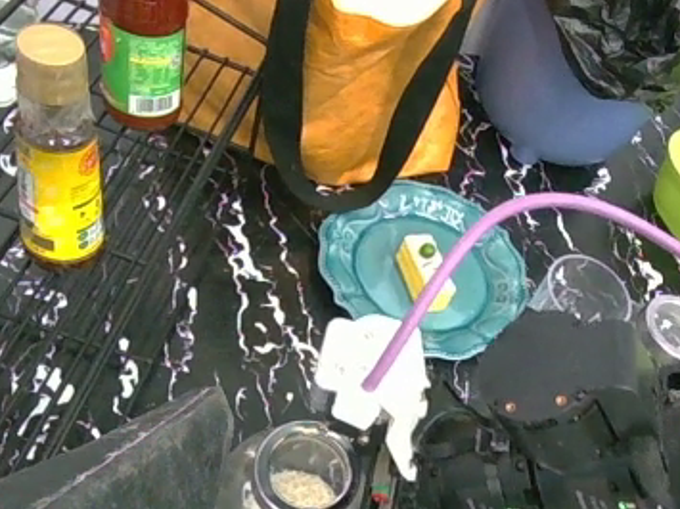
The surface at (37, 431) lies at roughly 55.3 cm from the camera.
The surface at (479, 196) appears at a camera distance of 80.9 cm.
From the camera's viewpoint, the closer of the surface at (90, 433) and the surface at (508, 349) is the surface at (508, 349).
